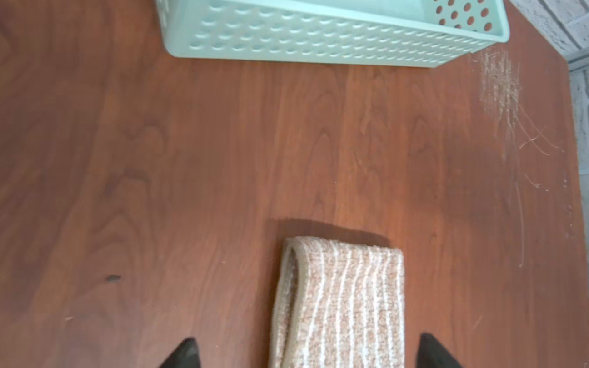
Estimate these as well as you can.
### If you measured from the camera, would pixel (490, 136) or the mint-green perforated basket at pixel (306, 38) be closer?
mint-green perforated basket at pixel (306, 38)

### If you measured from the camera, would pixel (82, 208) or pixel (241, 118) be closer?
pixel (82, 208)

### If you measured from the camera, would pixel (496, 90) or the folded dishcloth at pixel (342, 335) be closer?
folded dishcloth at pixel (342, 335)

### If you measured from the camera, would pixel (434, 187) or pixel (131, 236) be closer?
pixel (131, 236)

### If you stretched a string from pixel (241, 118) straight to the folded dishcloth at pixel (342, 335), how long would it be? (Unit: centimetres) No need to be exact. Leave out the unit.
17

### Is pixel (71, 231) in excess of 10 cm from the lens? Return a boolean.
true

